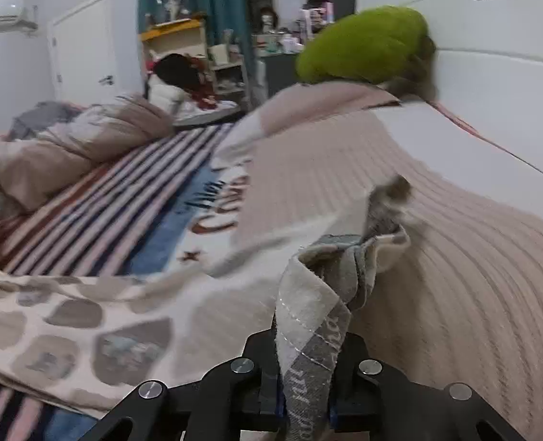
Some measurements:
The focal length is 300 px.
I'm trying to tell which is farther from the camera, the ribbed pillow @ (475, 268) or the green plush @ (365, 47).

the green plush

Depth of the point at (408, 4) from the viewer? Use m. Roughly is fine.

0.57 metres

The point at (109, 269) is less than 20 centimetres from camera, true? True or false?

false

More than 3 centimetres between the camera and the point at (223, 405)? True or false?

true

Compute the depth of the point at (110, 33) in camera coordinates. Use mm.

2374 millimetres

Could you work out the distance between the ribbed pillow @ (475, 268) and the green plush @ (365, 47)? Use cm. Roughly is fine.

54 centimetres

